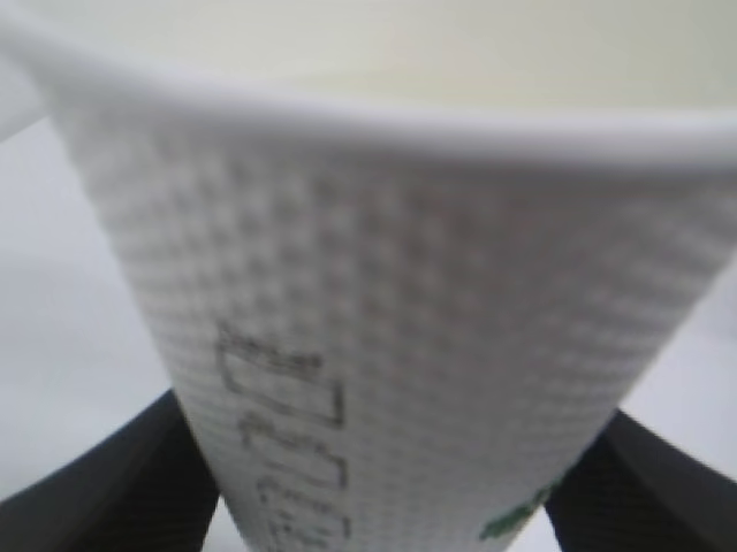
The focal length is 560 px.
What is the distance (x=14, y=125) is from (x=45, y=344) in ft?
0.918

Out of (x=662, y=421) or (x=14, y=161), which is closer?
(x=662, y=421)

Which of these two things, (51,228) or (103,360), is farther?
(51,228)

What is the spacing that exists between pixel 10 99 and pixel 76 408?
0.364m

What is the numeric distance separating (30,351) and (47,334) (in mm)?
13

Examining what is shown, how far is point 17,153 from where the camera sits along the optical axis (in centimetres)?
45.9

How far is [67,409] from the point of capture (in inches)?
10.61

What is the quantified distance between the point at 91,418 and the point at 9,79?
39.9 centimetres

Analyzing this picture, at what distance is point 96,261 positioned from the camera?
0.358 meters

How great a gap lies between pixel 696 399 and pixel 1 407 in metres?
0.336

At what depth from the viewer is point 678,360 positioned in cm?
30.6

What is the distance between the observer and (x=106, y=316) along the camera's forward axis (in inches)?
12.59

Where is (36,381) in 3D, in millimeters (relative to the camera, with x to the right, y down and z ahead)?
(-164, 61, 282)

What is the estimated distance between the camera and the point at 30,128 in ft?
1.620

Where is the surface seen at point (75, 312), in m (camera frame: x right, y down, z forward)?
(-0.165, 0.031, 0.322)

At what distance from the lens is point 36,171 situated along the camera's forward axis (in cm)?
43.8

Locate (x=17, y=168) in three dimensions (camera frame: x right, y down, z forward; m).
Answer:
(-0.270, -0.069, 0.440)

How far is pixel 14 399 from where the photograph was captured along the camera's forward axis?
27.3 cm

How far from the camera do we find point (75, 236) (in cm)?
37.8

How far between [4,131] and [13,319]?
24.4 cm
